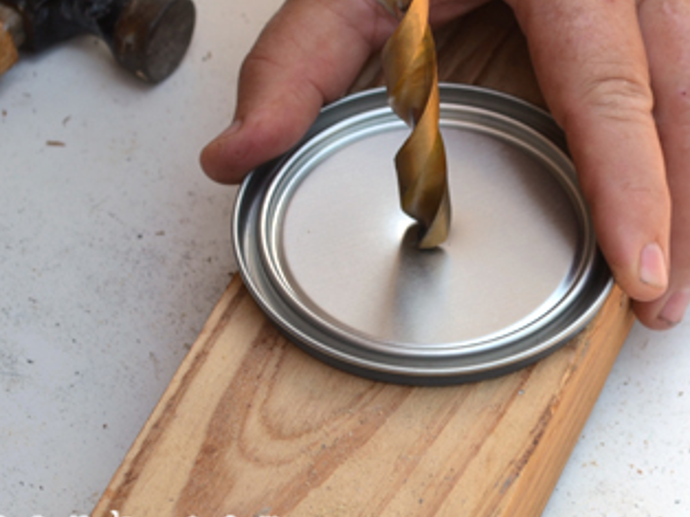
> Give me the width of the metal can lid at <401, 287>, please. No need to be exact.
9 centimetres.
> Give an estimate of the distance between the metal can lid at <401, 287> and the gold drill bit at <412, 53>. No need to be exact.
6 centimetres.
